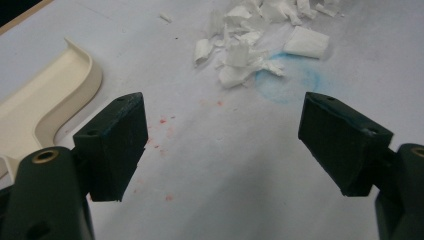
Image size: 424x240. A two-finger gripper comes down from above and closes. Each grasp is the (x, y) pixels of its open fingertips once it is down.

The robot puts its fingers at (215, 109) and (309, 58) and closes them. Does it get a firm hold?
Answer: No

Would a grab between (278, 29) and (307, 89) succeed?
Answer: No

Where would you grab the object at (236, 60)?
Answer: [[220, 51], [265, 86]]

